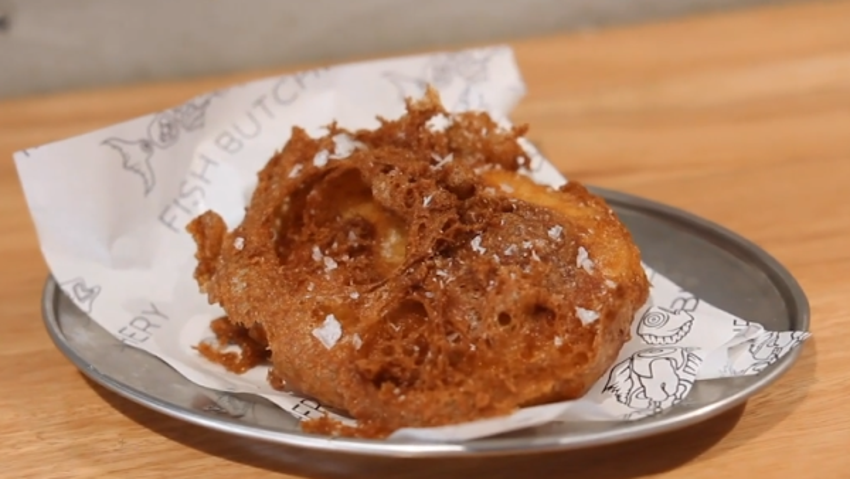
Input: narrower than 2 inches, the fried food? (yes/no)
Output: no
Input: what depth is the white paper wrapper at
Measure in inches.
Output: 17.0 inches
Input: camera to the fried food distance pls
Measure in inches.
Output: 13.2 inches
